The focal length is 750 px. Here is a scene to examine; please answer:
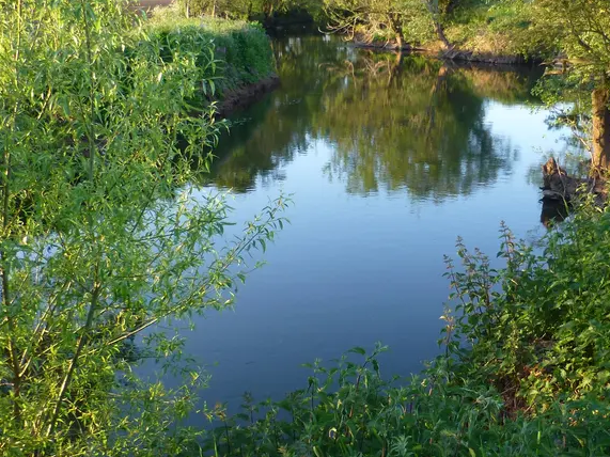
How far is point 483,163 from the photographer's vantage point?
23288mm

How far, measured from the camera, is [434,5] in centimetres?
5080

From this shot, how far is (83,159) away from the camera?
19.1 ft

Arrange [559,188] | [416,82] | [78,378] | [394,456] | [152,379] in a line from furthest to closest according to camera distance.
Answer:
[416,82] → [559,188] → [152,379] → [78,378] → [394,456]

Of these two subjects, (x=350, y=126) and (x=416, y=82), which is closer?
(x=350, y=126)

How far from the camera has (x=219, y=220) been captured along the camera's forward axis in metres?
6.48

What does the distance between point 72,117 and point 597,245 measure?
5.75 m

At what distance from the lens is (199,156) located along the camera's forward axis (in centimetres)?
663

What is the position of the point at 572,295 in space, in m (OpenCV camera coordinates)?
(2.91, 0.73, 8.06)

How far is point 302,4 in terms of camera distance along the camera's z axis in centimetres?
6974

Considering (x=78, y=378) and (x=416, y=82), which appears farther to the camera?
(x=416, y=82)

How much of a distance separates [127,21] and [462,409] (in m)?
4.02

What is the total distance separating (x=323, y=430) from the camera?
5304 mm

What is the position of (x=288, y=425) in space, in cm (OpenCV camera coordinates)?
(-11, 140, 548)

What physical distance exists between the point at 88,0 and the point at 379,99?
30.0m

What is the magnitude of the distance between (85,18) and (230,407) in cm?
597

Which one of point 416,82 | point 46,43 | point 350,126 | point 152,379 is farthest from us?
point 416,82

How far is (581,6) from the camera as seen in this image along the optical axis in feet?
56.1

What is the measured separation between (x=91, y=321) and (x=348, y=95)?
102ft

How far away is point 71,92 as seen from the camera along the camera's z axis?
18.3 feet

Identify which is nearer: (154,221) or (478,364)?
(154,221)

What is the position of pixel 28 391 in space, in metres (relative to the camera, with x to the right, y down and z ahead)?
(-2.27, 1.34, 6.49)

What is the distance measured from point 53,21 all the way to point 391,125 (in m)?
24.1
